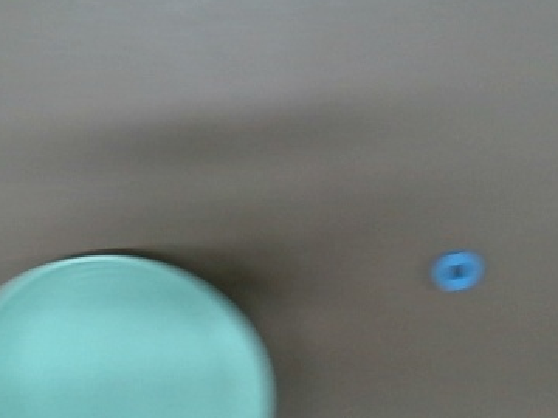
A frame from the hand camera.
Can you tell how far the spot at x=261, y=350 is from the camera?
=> 40.1 centimeters
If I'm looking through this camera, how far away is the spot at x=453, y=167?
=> 38.2 centimeters
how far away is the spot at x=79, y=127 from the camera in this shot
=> 35.3 centimeters
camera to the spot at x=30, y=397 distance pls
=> 38.6 centimeters
